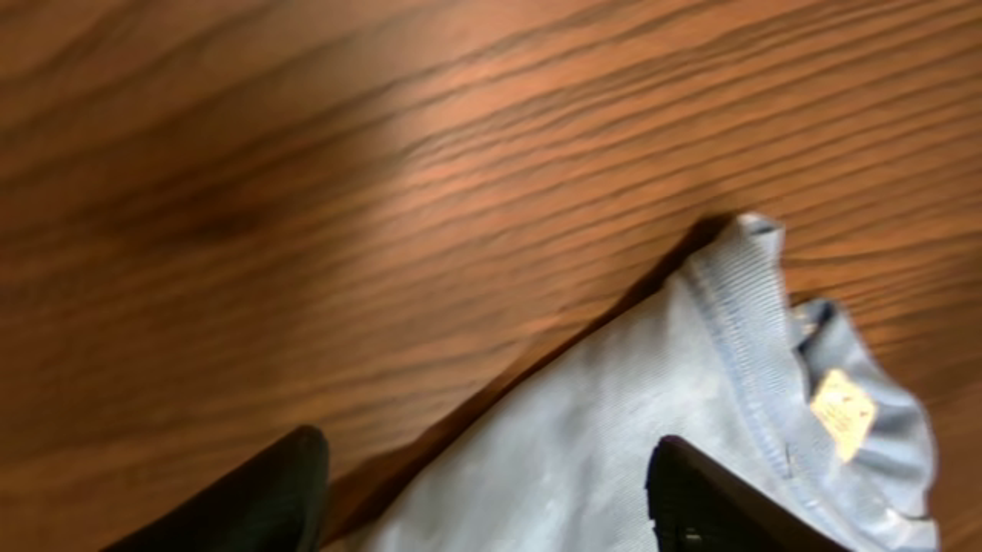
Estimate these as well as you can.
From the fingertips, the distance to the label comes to 14 cm.
